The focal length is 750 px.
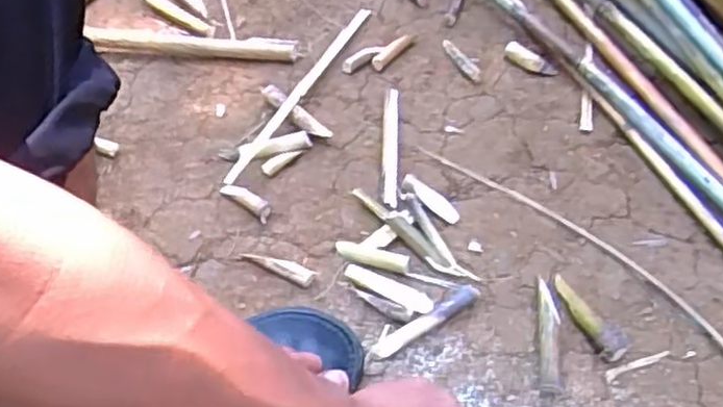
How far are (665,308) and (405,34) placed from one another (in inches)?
15.10

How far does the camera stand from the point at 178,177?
70.5cm

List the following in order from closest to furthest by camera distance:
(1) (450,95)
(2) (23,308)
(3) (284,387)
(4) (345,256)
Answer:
(2) (23,308), (3) (284,387), (4) (345,256), (1) (450,95)

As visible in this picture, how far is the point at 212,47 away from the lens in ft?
2.573

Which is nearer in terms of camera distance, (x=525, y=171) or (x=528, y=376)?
(x=528, y=376)

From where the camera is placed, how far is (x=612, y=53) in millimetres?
751

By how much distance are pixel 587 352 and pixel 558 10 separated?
38.8cm

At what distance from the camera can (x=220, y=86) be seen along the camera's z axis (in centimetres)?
76.9

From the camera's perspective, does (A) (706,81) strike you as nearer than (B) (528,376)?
No

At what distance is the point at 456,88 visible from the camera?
75.1 cm

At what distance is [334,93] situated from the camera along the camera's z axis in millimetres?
756

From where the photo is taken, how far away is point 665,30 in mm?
724

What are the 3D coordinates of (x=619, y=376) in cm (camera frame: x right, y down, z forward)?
(19.9, 13.4, 57.5)

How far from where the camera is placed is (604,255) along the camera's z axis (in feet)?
2.076

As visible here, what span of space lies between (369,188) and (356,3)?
0.258 metres

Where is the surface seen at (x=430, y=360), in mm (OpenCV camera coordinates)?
(54, 123, 584)

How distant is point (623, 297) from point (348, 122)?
0.305 meters

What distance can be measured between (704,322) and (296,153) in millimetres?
382

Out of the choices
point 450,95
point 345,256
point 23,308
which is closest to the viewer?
point 23,308

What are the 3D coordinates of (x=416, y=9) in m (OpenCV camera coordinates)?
(0.060, -0.212, 0.819)

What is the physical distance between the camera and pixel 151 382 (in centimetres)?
32.4

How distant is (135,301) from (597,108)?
53.4 centimetres

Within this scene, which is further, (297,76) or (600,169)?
(297,76)
